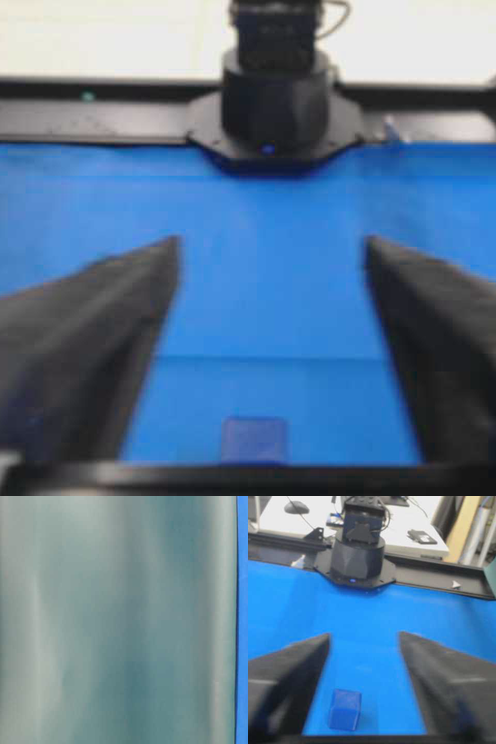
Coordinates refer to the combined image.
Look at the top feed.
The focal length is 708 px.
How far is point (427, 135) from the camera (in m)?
0.83
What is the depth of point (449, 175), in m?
0.74
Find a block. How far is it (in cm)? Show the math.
Pixel: (254, 440)
Endpoints: (222, 440), (287, 440)
Size in pixels = 287 - 222 = 65 px
Real size: about 3.8 cm
Distance = focal length * real size / size in pixels = 708 * 3.8 / 65 = 41.4 cm
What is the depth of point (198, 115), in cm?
80.0
